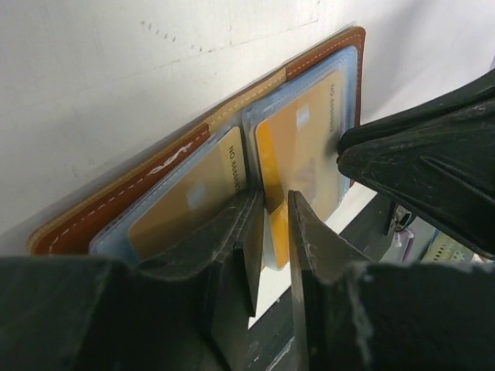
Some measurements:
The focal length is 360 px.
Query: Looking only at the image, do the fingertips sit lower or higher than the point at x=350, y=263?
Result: Higher
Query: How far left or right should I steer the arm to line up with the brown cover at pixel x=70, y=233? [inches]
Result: Left by 2.0 inches
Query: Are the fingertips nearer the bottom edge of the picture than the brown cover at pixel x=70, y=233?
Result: No
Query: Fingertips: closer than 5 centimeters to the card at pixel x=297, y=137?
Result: Yes
